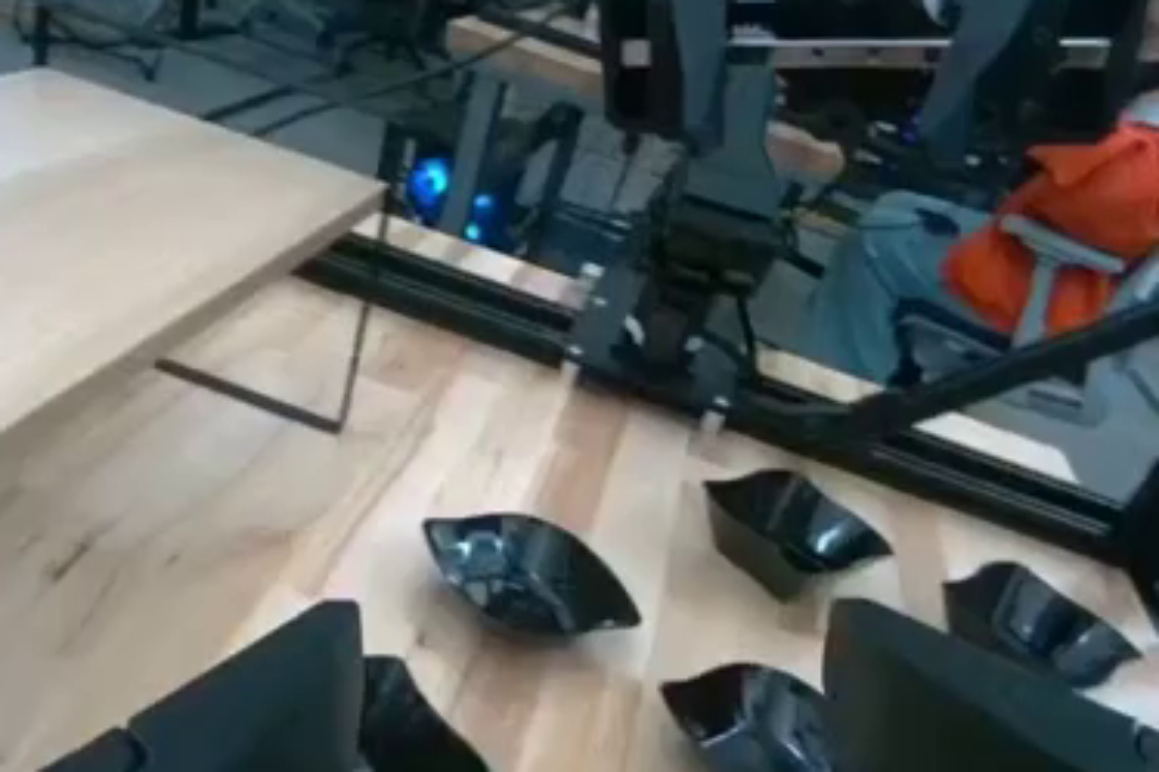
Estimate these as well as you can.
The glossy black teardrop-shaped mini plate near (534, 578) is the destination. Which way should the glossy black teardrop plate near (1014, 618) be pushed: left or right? left
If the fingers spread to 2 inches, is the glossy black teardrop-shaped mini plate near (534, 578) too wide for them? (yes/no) yes
